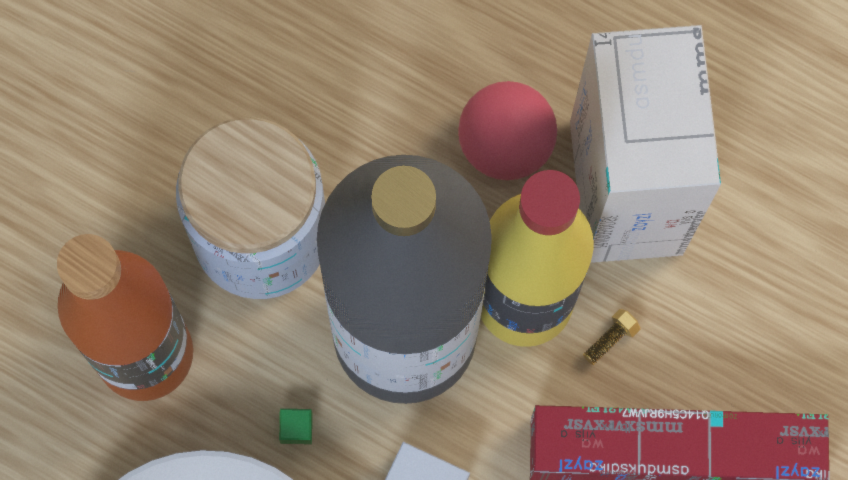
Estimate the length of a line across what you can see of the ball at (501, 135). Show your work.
Actual span ≈ 5.9 cm
Opposite edges: (473, 165), (541, 96)
Apparent span = √((541 - 473)² + (165 - 96)²) = 97 px
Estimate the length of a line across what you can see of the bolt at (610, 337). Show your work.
Actual span ≈ 3.8 cm
Opposite edges: (588, 361), (632, 316)
Apparent span = √((632 - 588)² + (361 - 316)²) = 63 px
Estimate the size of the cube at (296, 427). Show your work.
Actual span ≈ 2.0 cm
Opposite edges: (296, 409), (296, 443)
Apparent span = 443 - 409 = 34 px
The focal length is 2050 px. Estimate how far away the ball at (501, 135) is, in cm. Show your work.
Distance from the camera = focal length · actual span / apparent span = 2050 · 5.9 / 97 = 124.7 cm
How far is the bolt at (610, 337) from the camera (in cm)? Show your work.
Distance from the camera = focal length · actual span / apparent span = 2050 · 3.8 / 63 = 123.7 cm
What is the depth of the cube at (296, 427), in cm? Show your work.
Distance from the camera = focal length · actual span / apparent span = 2050 · 2.0 / 34 = 120.6 cm
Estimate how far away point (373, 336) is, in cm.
106.6
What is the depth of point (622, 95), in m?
1.126
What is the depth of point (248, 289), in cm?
123.2
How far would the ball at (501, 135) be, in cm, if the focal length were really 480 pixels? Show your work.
Distance from the camera = focal length · actual span / apparent span = 480 · 5.9 / 97 = 29.2 cm
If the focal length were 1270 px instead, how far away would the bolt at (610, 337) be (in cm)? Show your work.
Distance from the camera = focal length · actual span / apparent span = 1270 · 3.8 / 63 = 76.6 cm
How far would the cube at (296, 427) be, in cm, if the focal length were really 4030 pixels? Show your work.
Distance from the camera = focal length · actual span / apparent span = 4030 · 2.0 / 34 = 237.1 cm
